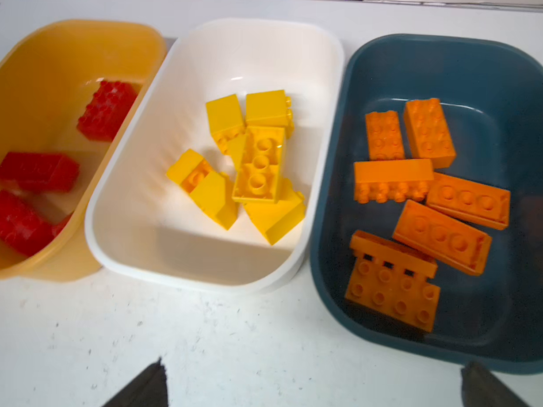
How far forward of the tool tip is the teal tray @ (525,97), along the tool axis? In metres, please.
0.203
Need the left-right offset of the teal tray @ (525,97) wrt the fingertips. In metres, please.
right: 0.177
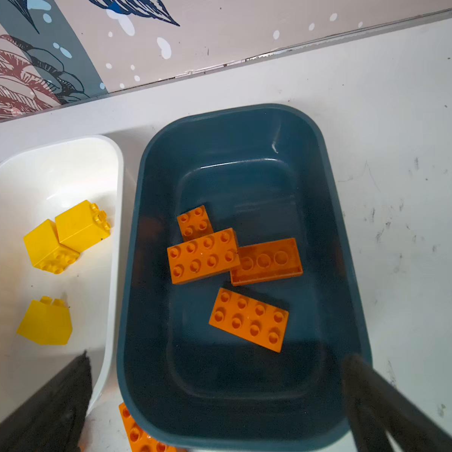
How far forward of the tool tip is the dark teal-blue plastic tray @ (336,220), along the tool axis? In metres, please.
0.103
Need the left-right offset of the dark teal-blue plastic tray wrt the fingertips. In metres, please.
right: 0.086
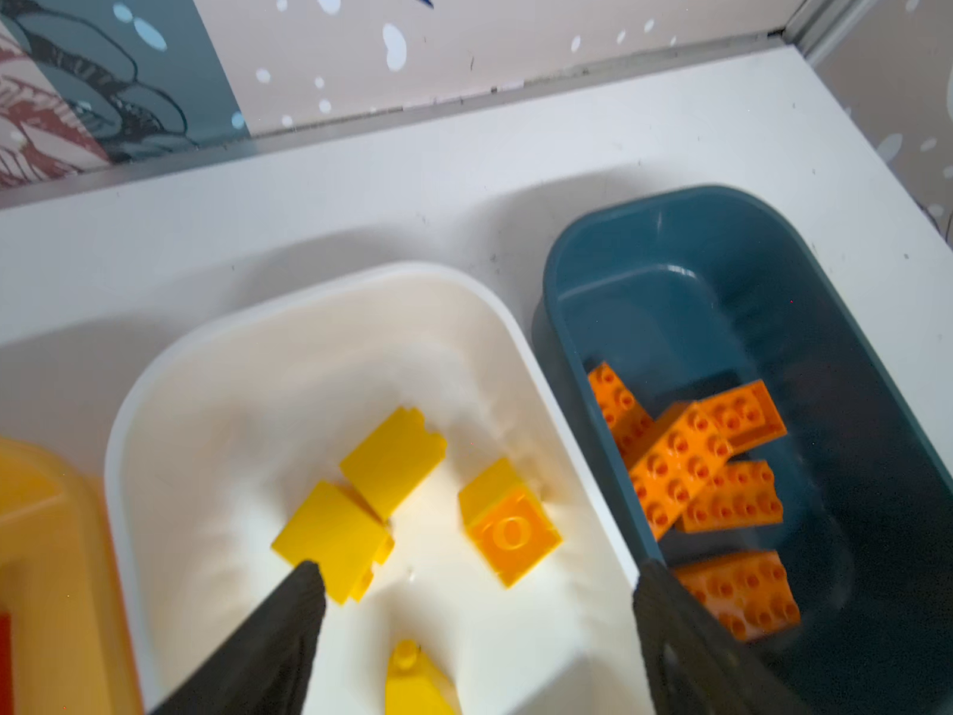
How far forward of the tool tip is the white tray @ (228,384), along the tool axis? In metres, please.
0.090
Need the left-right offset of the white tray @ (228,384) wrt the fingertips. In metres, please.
left: 0.110
